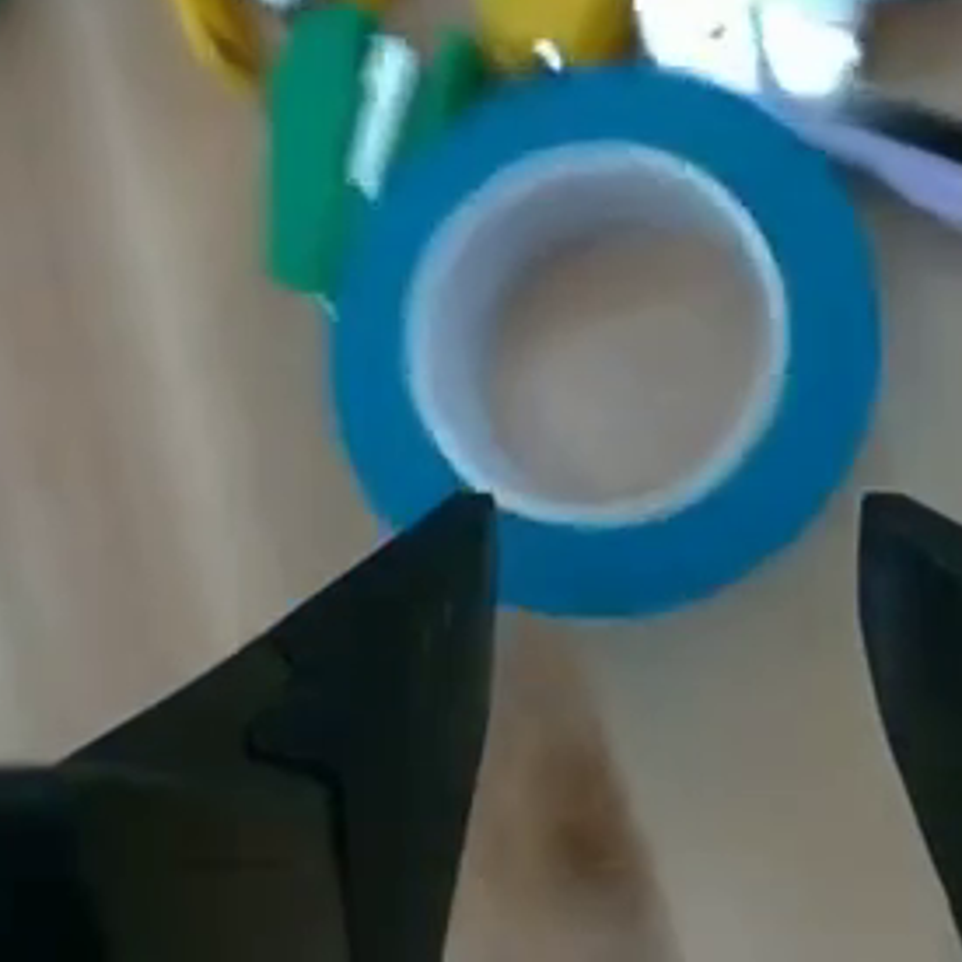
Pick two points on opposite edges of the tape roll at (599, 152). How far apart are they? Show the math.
Actual size ~ 6.0 cm
Edge pixels: (385, 192), (833, 485)
Size in pixels = sqrt((833 - 385)**2 + (485 - 192)**2) = 535 px
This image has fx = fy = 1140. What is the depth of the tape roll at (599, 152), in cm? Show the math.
Distance from the camera = focal length * actual size / size in pixels = 1140 * 6.0 / 535 = 12.8 cm
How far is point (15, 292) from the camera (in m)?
0.166
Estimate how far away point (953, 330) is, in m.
0.139
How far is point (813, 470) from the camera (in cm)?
11.7
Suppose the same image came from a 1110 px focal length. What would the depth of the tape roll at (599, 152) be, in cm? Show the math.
Distance from the camera = focal length * actual size / size in pixels = 1110 * 6.0 / 535 = 12.4 cm
